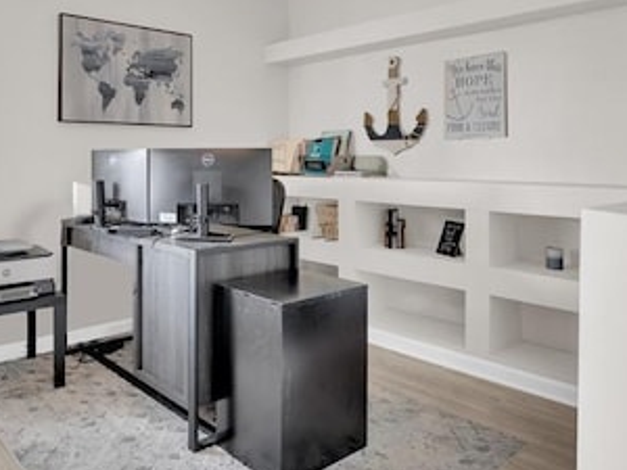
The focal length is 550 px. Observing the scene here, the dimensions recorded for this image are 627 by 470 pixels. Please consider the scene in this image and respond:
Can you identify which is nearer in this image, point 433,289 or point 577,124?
point 577,124

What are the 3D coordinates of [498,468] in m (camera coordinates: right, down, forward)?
(0.72, 0.93, 2.55)

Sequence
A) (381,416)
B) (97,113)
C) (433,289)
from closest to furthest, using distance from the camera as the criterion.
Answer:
(381,416)
(97,113)
(433,289)

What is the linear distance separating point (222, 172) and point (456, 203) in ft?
4.98

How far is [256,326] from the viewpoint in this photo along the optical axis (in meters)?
2.26

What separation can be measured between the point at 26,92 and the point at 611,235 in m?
3.08

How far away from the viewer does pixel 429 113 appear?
3946 mm

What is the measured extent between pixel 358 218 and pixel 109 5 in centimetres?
228

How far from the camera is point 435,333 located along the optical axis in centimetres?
387

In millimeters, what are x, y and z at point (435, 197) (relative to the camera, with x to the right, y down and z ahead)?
(721, -257, 3552)

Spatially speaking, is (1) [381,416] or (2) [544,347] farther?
(2) [544,347]

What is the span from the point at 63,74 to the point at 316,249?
2.19m

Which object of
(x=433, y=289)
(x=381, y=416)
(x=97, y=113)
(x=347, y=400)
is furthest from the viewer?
(x=433, y=289)

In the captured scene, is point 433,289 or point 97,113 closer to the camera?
point 97,113

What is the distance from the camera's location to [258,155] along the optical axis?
2.67m

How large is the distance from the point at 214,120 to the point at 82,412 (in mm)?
2391

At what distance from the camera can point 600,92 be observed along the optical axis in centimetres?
330

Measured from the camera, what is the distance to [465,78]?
12.4 ft

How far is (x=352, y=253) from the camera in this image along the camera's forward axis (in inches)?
157

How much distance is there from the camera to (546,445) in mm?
2776

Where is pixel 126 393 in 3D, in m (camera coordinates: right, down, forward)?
(-1.01, 0.83, 2.91)

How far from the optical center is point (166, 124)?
3.86 metres

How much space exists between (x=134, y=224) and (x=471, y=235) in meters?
1.97
